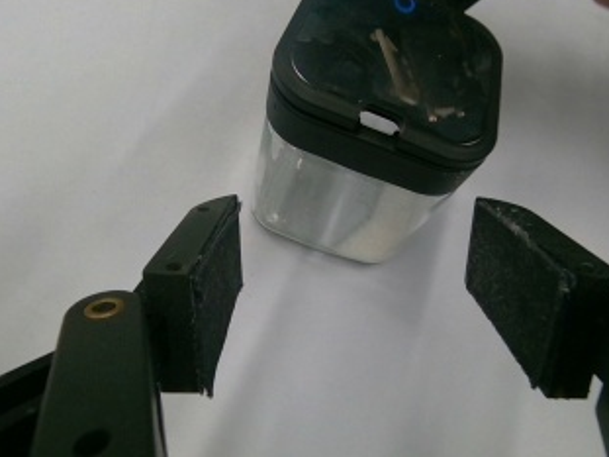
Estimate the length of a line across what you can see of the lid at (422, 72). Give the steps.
Real size ≈ 7.3 cm
Opposite edges: (293, 19), (497, 103)
Apparent size = √((497 − 293)² + (103 − 19)²) = 221 px
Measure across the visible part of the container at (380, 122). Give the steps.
Real size ≈ 7.2 cm
Opposite edges: (266, 106), (495, 139)
Apparent size = √((495 − 266)² + (139 − 106)²) = 231 px
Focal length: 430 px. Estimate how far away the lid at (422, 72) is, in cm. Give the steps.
Depth = focal length × real size / apparent size = 430 × 7.3 / 221 = 14.2 cm
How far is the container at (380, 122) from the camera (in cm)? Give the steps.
Depth = focal length × real size / apparent size = 430 × 7.2 / 231 = 13.4 cm
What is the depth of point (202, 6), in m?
0.254
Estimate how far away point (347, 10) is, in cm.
14.4
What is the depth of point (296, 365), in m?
0.170
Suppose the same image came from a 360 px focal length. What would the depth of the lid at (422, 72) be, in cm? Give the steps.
Depth = focal length × real size / apparent size = 360 × 7.3 / 221 = 11.9 cm
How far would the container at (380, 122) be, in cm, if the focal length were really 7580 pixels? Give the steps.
Depth = focal length × real size / apparent size = 7580 × 7.2 / 231 = 236.3 cm
